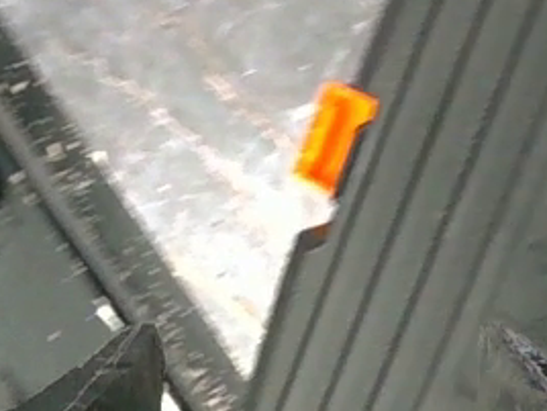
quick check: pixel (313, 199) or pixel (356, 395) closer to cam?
pixel (356, 395)
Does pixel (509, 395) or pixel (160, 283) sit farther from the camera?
pixel (160, 283)
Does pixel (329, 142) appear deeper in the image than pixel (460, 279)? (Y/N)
Y
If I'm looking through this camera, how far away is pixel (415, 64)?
9.3 inches
